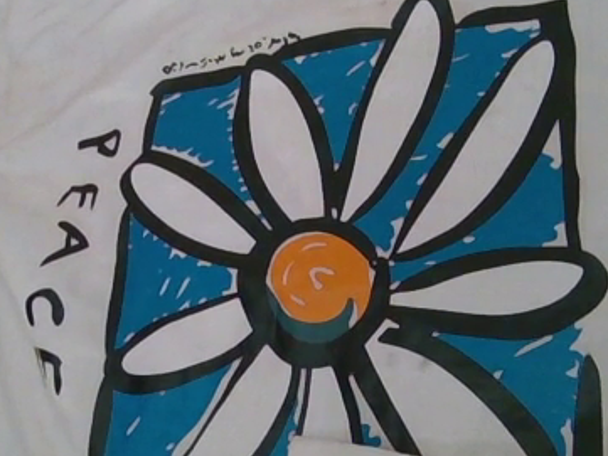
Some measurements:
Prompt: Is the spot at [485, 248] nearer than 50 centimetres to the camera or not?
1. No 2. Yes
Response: 2

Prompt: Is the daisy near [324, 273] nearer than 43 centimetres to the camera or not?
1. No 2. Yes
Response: 2

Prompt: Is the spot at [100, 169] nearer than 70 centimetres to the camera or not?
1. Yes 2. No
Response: 1

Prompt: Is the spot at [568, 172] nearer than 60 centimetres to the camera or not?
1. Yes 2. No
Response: 1

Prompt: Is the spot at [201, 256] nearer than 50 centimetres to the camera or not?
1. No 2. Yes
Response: 2

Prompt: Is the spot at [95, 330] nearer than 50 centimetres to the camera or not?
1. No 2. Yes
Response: 2

